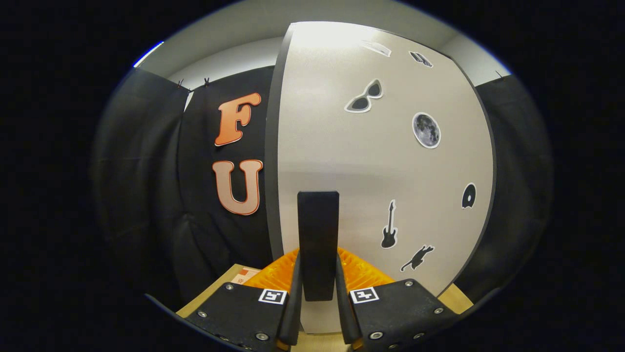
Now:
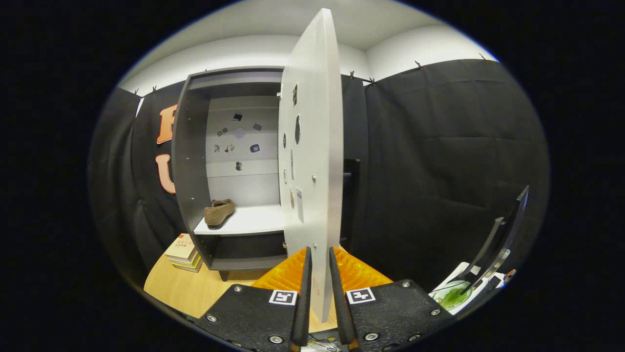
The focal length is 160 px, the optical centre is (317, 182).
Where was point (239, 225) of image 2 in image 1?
hidden
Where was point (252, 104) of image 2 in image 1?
hidden
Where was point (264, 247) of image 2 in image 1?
hidden
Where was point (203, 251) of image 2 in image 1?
hidden
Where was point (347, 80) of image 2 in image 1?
hidden
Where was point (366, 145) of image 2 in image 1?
hidden
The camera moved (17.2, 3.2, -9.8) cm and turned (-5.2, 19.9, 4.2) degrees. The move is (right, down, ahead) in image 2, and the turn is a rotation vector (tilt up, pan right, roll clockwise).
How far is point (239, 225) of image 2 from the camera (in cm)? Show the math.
Same point in image 1: hidden, so can't triangulate
Depth ≈ 47.8 cm
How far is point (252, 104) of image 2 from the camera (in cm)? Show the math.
Same point in image 1: hidden, so can't triangulate
Depth ≈ 65.5 cm
